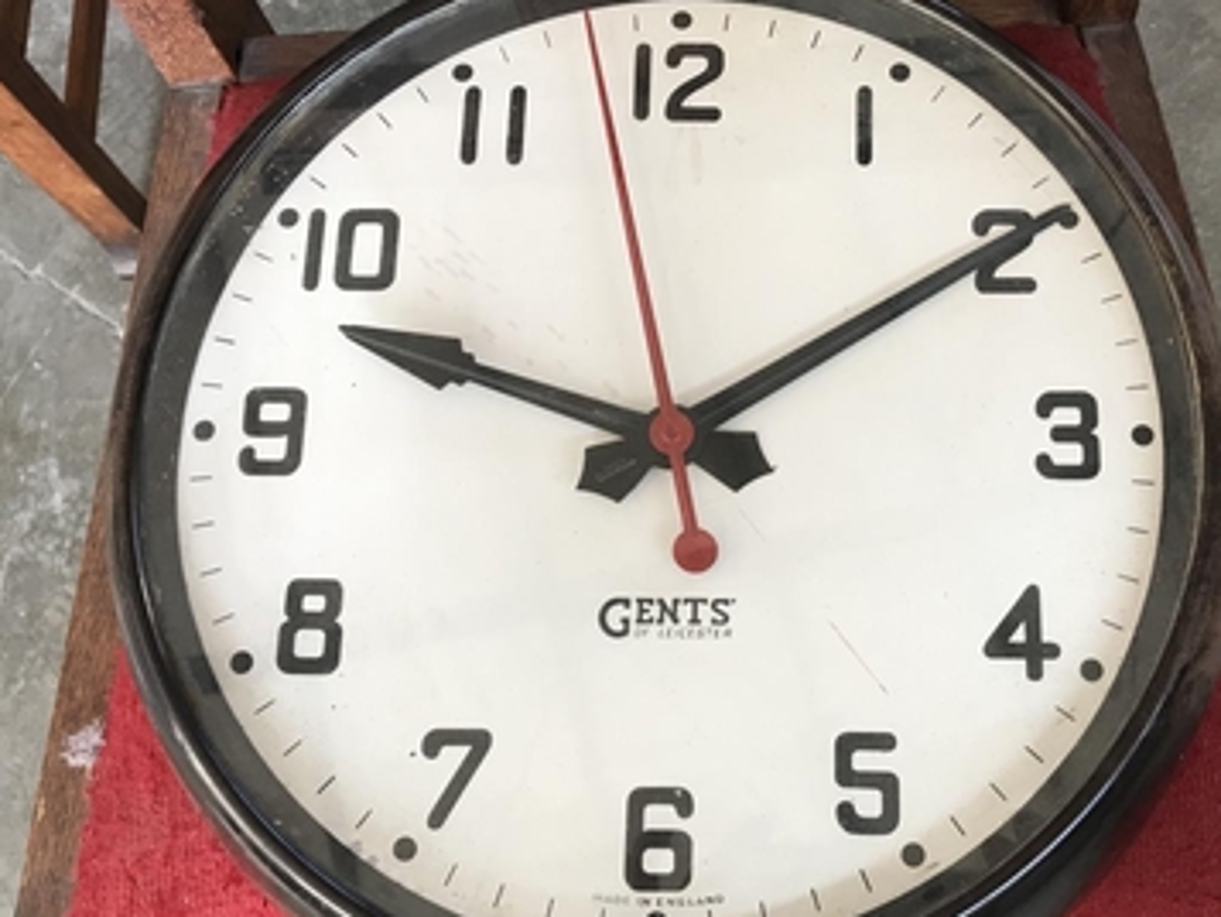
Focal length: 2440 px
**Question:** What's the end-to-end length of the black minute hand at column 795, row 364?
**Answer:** around 17.1 cm

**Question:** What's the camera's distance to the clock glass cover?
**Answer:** About 75.7 cm.

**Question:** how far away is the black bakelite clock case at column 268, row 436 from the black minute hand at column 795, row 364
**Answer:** Approximately 16.7 cm.

